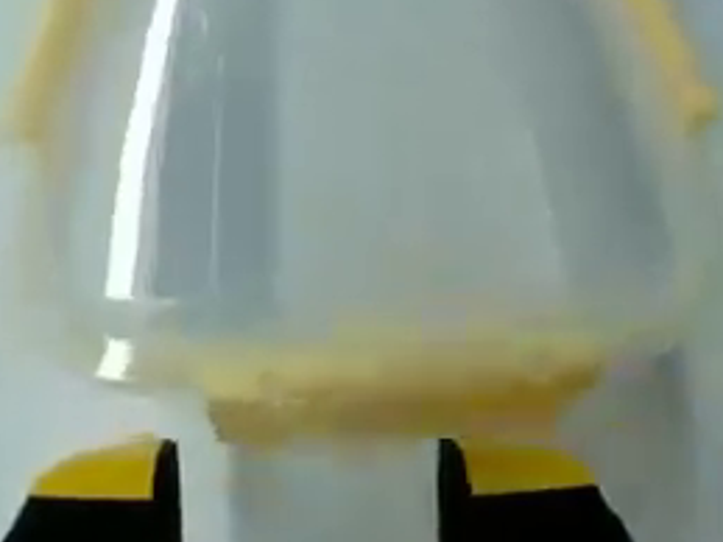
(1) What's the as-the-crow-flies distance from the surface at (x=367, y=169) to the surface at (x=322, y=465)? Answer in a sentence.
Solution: The direct distance between the surface at (x=367, y=169) and the surface at (x=322, y=465) works out to 3.7 in.
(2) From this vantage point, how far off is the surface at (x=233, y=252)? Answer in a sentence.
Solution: From where the picture was taken, the surface at (x=233, y=252) is about 7.1 in away.
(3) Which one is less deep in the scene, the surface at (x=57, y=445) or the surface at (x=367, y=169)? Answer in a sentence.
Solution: Of the surface at (x=367, y=169) and the surface at (x=57, y=445), the one nearer the lens is the surface at (x=57, y=445).
